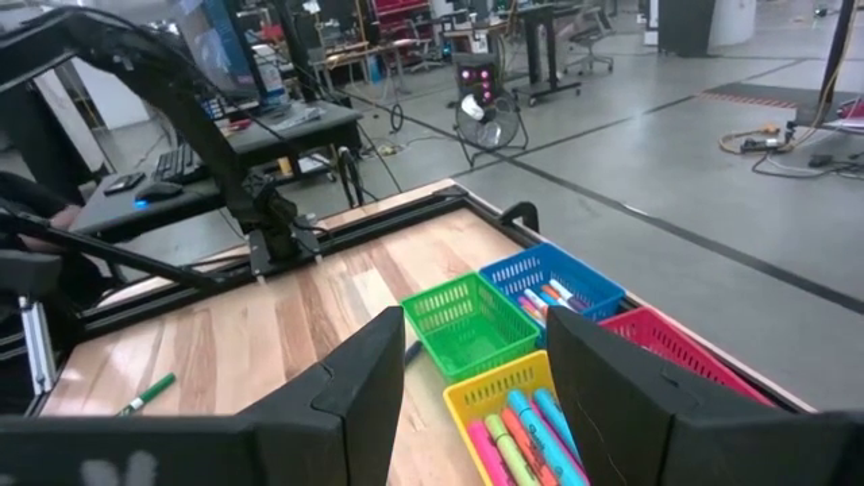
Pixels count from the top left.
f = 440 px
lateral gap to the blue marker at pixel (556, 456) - Right: 9.2 cm
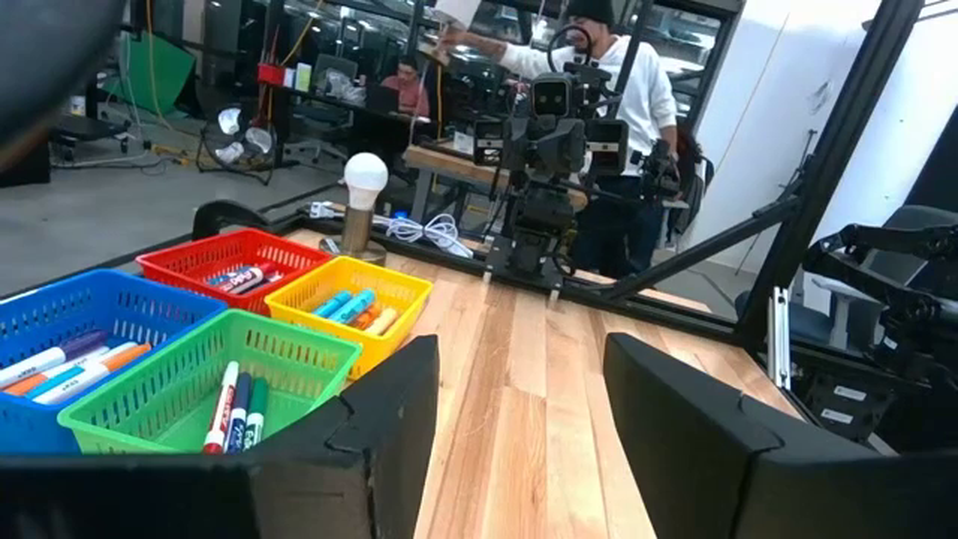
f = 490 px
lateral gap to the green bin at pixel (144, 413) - Left: 22.9 cm
